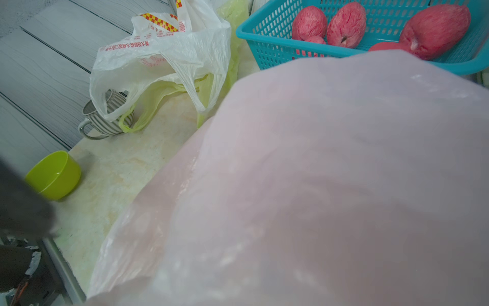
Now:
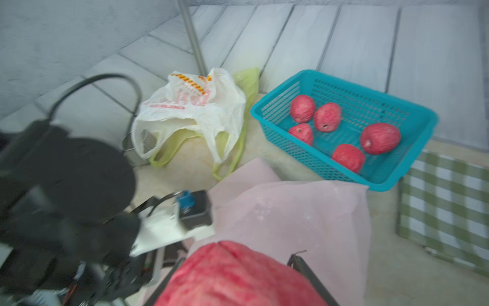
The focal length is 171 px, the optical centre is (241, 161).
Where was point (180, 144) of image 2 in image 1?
[159, 104]
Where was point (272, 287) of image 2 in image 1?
moved
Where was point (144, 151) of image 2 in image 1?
[107, 112]
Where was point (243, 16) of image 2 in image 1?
out of view
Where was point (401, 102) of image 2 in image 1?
out of view
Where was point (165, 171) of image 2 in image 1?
[142, 137]
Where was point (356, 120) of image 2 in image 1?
[389, 24]
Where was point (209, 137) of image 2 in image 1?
[187, 79]
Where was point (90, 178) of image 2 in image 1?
moved
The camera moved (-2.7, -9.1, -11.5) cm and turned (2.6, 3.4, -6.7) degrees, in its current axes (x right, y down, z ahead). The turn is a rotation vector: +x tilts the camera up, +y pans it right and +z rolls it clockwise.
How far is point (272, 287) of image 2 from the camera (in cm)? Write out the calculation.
In image 1: it moved, so can't triangulate
Depth by eye: about 6.8 cm
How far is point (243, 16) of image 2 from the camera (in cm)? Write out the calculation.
In image 1: out of view, so can't triangulate
Depth by eye: about 63.0 cm
